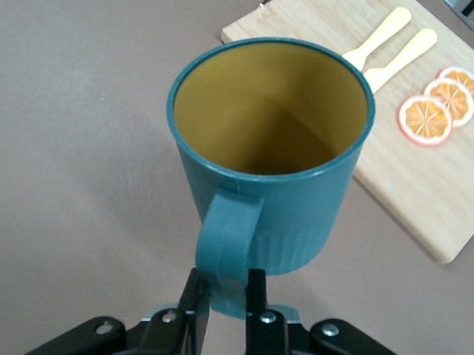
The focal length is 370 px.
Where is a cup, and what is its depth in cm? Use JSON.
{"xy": [271, 114], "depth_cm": 19.8}
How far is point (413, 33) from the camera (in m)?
0.437
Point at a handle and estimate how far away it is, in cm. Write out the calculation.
Location: (231, 218)
Endpoints: (196, 247), (247, 256)
Size in the image = sqrt((247 - 196)^2 + (256 - 247)^2) = 52 px
Actual size: about 1.8 cm
Depth = focal length * actual size / size in the image = 370 * 1.8 / 52 = 12.8 cm
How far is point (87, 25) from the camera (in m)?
0.393
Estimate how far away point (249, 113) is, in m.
0.198
